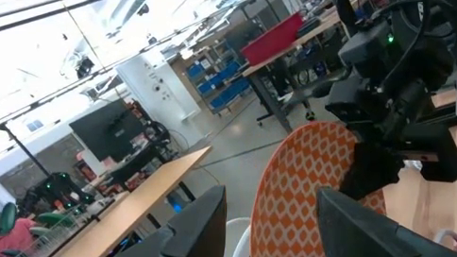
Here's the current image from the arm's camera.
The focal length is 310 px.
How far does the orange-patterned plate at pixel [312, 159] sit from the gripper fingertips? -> 7.8 inches
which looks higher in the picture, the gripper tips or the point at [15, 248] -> the gripper tips
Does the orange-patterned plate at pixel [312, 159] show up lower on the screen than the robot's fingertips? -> no
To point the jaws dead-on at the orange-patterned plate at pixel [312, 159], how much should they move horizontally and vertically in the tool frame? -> right 2.2 inches / down 2.4 inches
